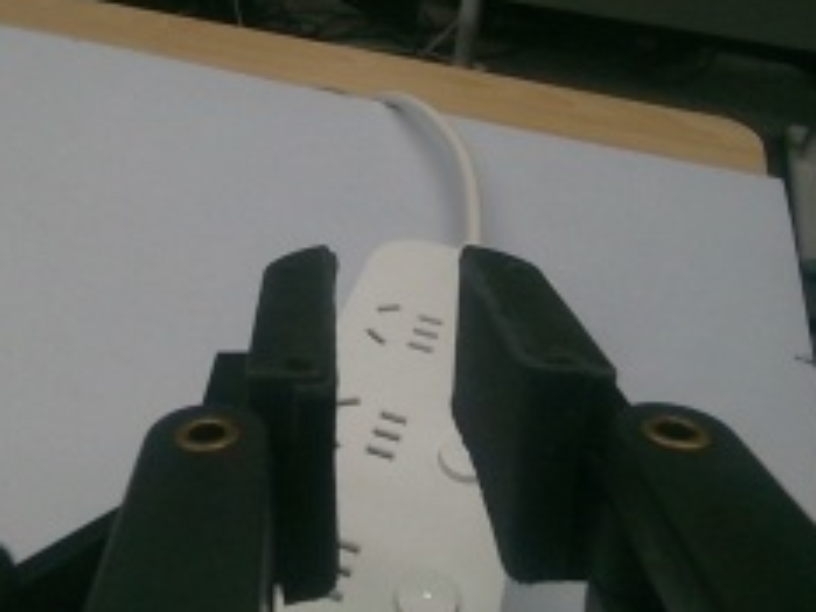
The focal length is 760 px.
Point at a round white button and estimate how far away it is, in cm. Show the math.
Pixel: (425, 599)
Edges: (397, 603), (460, 603)
Size in the image = 460 - 397 = 63 px
True size ≈ 1.4 cm
Depth = focal length · true size / size in the image = 760 · 1.4 / 63 = 16.9 cm
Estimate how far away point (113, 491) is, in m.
0.227
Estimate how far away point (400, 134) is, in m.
0.393
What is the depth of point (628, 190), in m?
0.356
